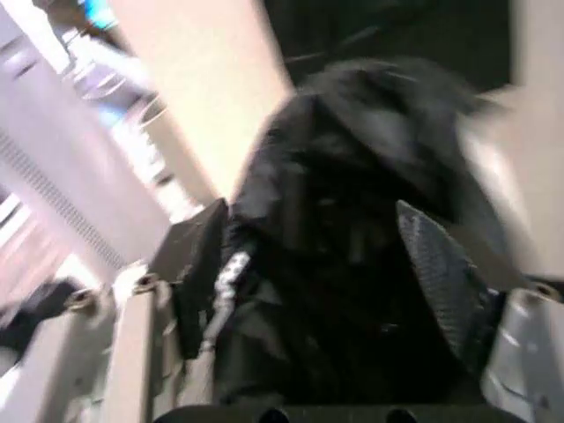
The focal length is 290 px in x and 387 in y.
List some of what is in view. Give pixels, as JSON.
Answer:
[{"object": "garbage bag", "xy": [352, 203]}]

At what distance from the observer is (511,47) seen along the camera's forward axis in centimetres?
33.9

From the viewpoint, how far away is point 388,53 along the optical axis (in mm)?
388
